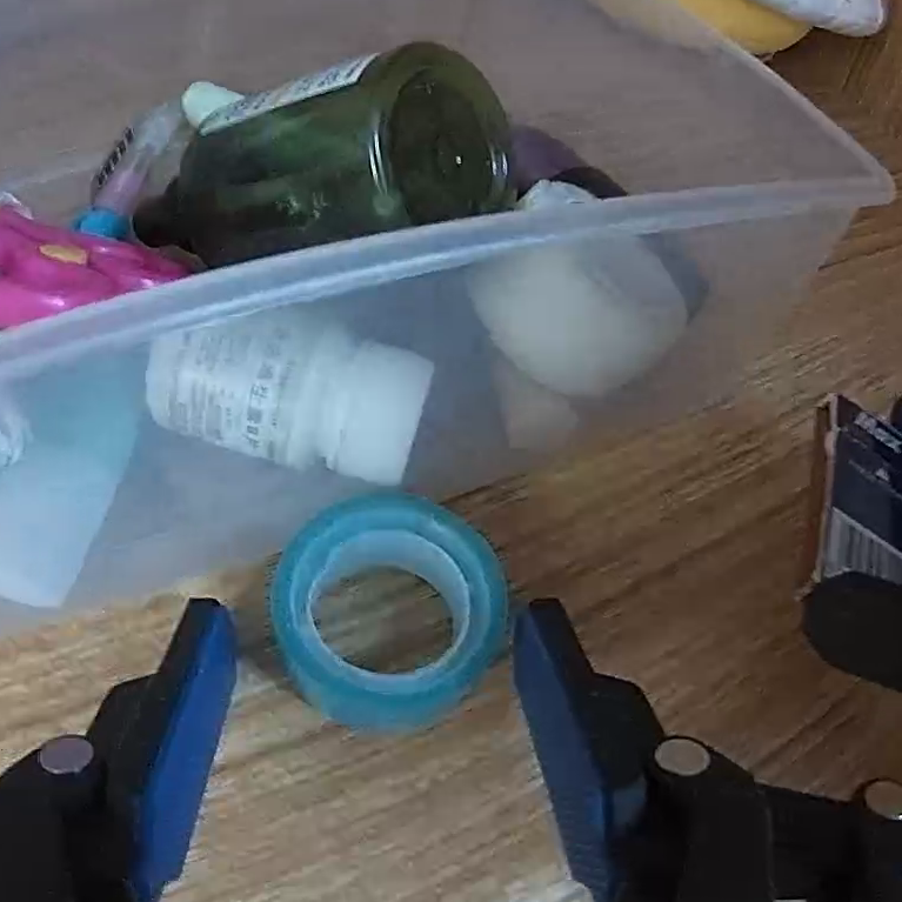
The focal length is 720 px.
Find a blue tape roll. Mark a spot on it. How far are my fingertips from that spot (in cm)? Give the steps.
Where the fingertips would meet: at (376, 625), depth ≈ 13.1 cm
Blue tape roll: at (407, 533), depth ≈ 12.4 cm
Ahead = object depth - fingertip depth = 12.4 - 13.1 = -0.7 cm
Right of the fingertips ≈ 0.5 cm
Down from the fingertips ≈ -1.8 cm
Distance = sqrt(ahead^2 + right^2 + down^2) = sqrt((-0.7)^2 + 0.5^2 + (-1.8)^2) = 2.0 cm
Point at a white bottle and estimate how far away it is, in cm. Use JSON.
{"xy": [289, 391], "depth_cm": 9.2}
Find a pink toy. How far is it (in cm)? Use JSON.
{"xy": [34, 262], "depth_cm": 12.0}
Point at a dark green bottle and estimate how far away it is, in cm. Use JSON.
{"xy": [387, 140], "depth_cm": 10.1}
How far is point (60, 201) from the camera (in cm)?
18.7
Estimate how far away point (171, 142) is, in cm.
19.3
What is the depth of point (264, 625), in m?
0.129
